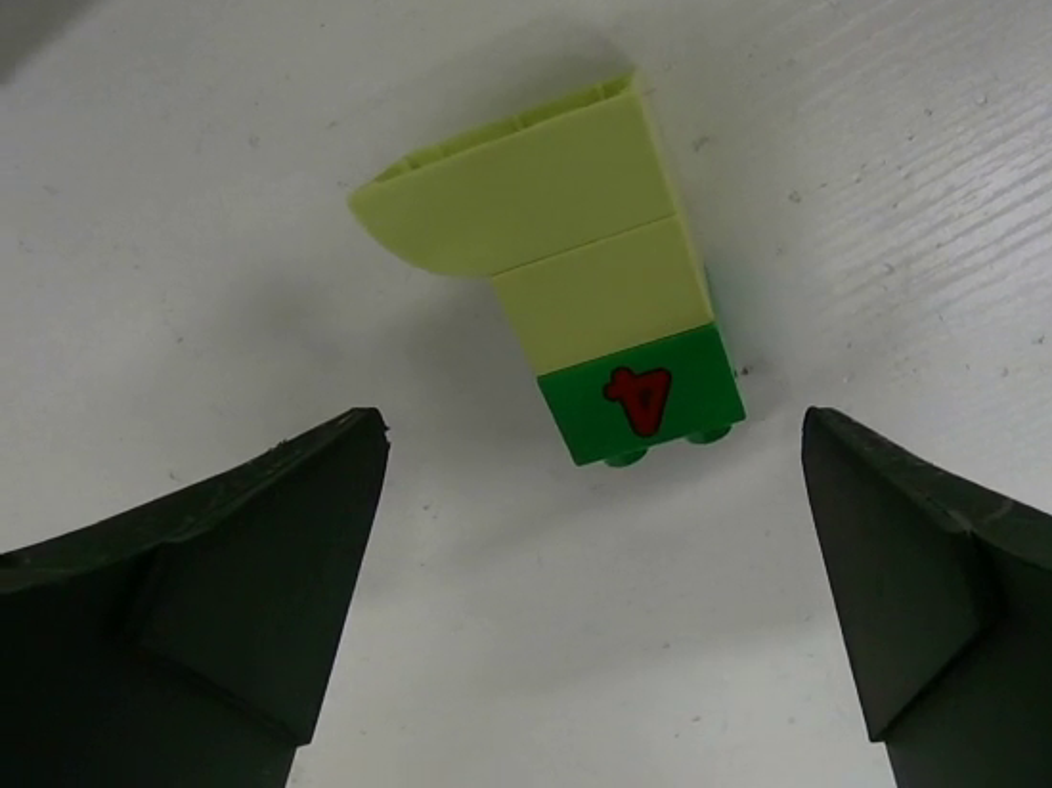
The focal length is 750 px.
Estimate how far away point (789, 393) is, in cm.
16.1
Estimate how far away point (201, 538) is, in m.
0.086
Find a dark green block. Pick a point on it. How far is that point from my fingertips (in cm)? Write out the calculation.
Where the fingertips would meet: pixel (588, 421), depth: about 14.9 cm
Dark green block: pixel (641, 396), depth: about 13.2 cm
Ahead = object depth - fingertip depth = 13.2 - 14.9 = -1.7 cm
Right of the fingertips: about 1.0 cm
Down from the fingertips: about -0.6 cm
Straight-line distance = sqrt(ahead^2 + right^2 + down^2) = sqrt((-1.7)^2 + 1.0^2 + (-0.6)^2) = 2.1 cm
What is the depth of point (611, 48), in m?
0.133
